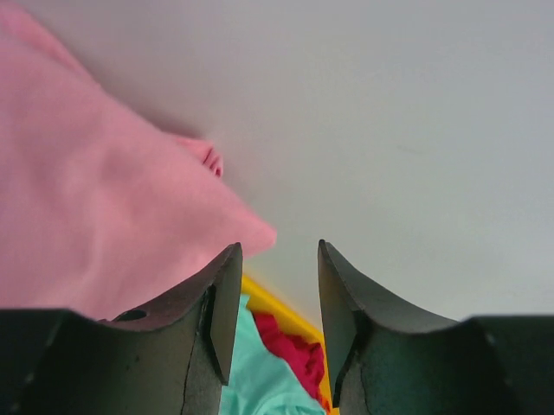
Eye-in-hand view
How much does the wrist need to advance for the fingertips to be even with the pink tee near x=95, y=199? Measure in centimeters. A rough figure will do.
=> 4 cm
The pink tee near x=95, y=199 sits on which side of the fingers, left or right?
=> Left
